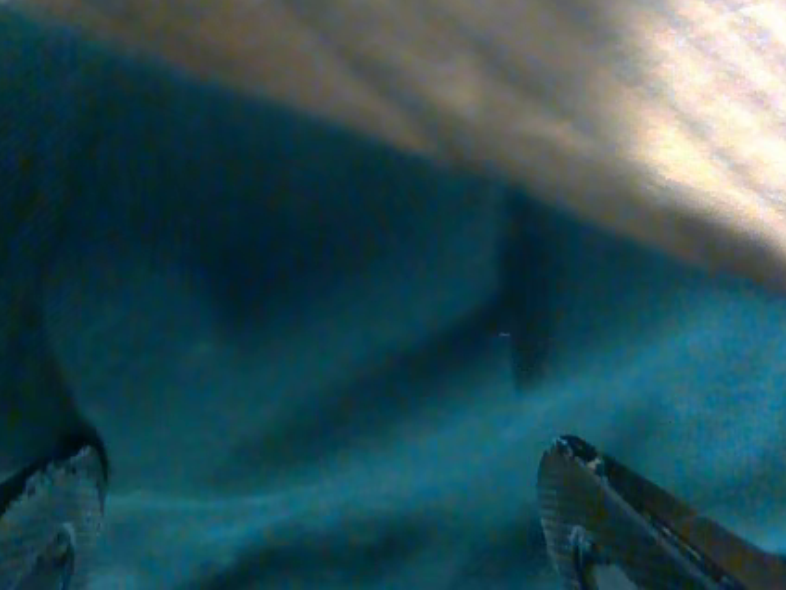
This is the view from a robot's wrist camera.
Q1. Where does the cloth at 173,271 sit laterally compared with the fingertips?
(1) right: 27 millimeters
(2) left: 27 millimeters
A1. 2

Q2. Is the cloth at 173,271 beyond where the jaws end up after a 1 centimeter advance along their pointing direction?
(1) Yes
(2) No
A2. 1

